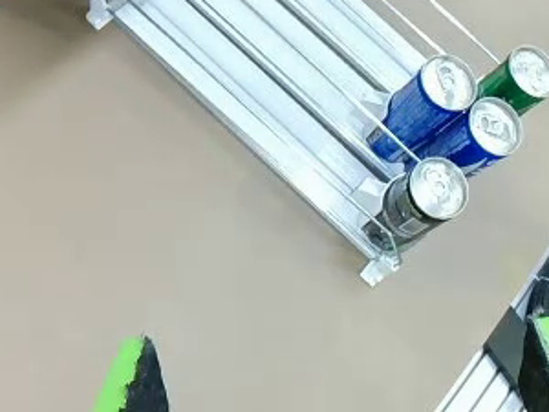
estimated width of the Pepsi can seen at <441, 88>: 0.050 meters
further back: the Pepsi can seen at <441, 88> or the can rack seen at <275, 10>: The can rack
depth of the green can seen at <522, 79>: 0.559 meters
